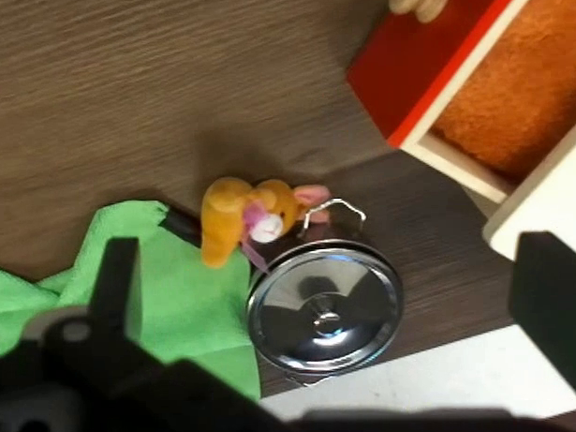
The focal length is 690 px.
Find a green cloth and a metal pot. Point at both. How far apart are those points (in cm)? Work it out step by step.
Green cloth: pixel (195, 296), depth ≈ 44.1 cm
Metal pot: pixel (328, 296), depth ≈ 40.9 cm
Offset across the image ≈ 8.0 cm
Depth offset = 44.1 − 40.9 = 3.2 cm
Distance = √(offset across the image² + depth offset²) = √(8.0² + 3.2²) = 8.6 cm
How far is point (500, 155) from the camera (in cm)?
32.4
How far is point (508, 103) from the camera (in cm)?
31.3
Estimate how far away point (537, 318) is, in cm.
15.5
